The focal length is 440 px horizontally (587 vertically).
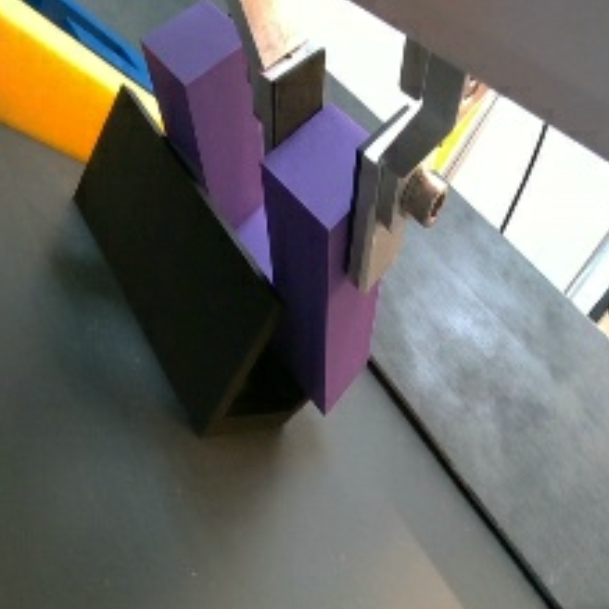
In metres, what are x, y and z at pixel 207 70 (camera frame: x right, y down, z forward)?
(-0.034, -0.062, 0.154)

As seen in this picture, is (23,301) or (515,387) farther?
(515,387)

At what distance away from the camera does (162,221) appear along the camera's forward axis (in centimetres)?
17.7

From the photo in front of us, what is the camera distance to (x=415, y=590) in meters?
0.189

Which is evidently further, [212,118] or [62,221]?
[62,221]

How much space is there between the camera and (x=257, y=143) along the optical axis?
19.0 centimetres

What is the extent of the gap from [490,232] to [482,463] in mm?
195

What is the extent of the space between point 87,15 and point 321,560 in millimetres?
367

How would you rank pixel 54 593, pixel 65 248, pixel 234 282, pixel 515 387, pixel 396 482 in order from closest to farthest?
pixel 54 593 → pixel 234 282 → pixel 65 248 → pixel 396 482 → pixel 515 387

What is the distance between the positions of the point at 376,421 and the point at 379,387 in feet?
0.193

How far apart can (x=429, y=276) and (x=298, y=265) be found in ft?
0.990

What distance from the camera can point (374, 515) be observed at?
209 mm

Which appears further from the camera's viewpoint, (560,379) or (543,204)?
(543,204)

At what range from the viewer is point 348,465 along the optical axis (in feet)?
0.742

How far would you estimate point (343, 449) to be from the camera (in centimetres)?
23.5

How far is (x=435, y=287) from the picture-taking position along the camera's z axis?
41.2cm

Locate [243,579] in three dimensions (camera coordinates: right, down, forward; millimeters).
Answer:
(-18, 61, 128)

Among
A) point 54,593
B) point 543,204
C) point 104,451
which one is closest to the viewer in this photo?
point 54,593

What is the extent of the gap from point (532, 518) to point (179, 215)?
29.8 centimetres

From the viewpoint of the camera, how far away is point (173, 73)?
15.2cm

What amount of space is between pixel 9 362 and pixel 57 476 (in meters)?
0.031

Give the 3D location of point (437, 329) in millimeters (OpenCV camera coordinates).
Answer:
(119, 17, 390)

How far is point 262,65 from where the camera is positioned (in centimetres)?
12.3
